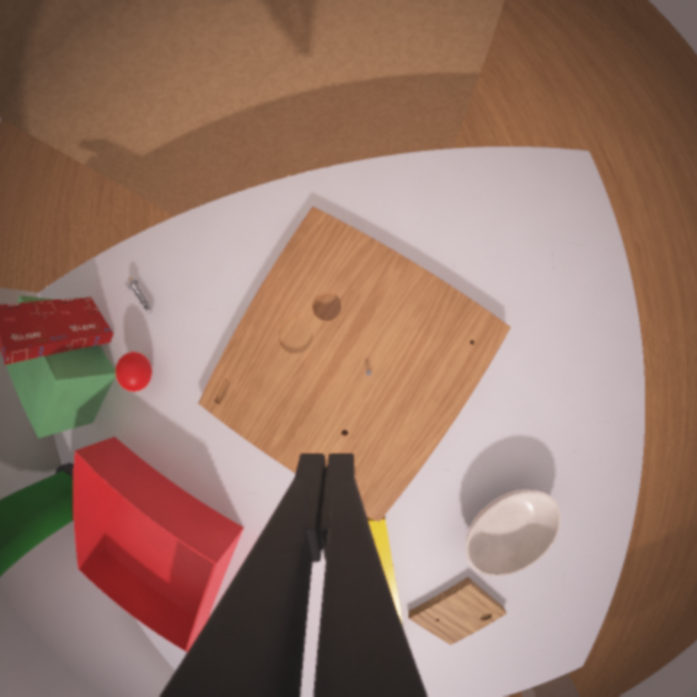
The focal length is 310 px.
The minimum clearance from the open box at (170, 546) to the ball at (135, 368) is 87 millimeters.
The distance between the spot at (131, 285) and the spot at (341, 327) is 246 millimeters.
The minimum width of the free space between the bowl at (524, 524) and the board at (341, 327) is 73 millimeters.
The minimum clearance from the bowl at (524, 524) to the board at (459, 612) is 33 millimeters.
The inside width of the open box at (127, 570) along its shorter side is 197 millimeters.
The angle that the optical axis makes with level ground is 84 degrees.
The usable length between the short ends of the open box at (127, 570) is 232 millimeters.
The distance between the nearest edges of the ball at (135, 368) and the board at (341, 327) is 64 millimeters.
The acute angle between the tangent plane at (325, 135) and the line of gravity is 0 degrees.
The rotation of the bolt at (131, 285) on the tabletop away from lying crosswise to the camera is 46 degrees.
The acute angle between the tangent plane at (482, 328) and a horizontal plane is 0 degrees.
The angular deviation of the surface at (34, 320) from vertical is 11 degrees.
